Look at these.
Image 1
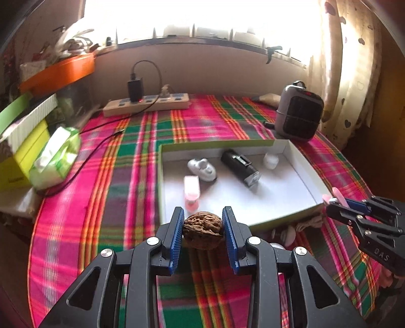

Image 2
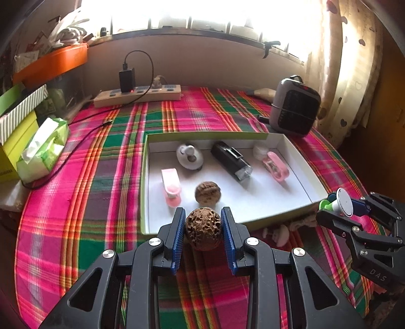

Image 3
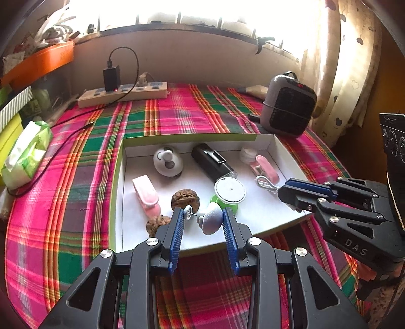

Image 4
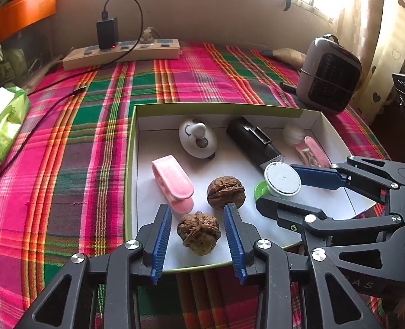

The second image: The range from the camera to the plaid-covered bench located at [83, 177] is 19 cm.
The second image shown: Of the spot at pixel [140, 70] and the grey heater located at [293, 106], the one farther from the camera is the spot at pixel [140, 70].
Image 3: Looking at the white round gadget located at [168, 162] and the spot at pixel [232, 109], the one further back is the spot at pixel [232, 109].
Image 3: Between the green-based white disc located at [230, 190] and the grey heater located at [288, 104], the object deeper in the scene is the grey heater.
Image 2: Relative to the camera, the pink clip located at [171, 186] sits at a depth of 17 cm.
